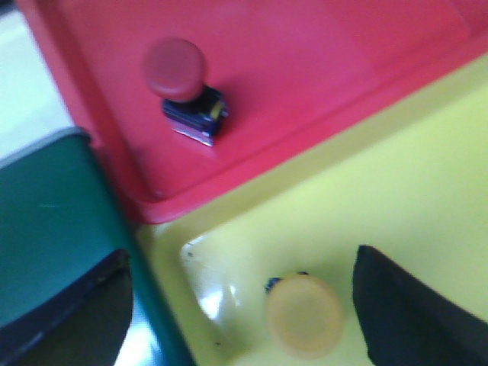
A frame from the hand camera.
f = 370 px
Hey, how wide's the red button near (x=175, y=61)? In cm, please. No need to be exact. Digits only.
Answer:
4
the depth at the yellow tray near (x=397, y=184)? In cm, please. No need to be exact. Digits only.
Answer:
27
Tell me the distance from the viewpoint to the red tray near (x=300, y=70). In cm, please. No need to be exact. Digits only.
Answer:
30
